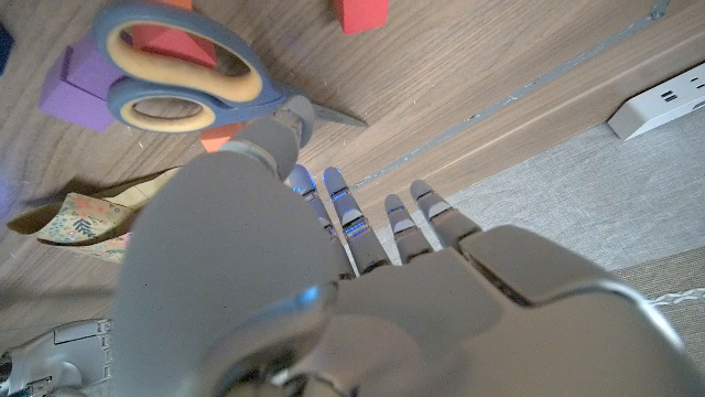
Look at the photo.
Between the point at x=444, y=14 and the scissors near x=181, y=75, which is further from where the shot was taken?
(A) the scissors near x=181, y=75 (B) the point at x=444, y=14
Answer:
(B) the point at x=444, y=14
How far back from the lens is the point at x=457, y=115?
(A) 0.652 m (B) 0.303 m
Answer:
(B) 0.303 m
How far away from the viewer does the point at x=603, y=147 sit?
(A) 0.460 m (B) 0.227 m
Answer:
(A) 0.460 m
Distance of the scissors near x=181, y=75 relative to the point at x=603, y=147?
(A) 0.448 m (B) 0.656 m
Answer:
(B) 0.656 m
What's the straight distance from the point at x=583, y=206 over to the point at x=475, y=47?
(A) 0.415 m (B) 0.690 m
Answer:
(A) 0.415 m
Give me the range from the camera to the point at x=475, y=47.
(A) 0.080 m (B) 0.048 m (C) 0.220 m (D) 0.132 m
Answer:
(C) 0.220 m
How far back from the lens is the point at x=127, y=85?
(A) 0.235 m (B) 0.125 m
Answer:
(B) 0.125 m
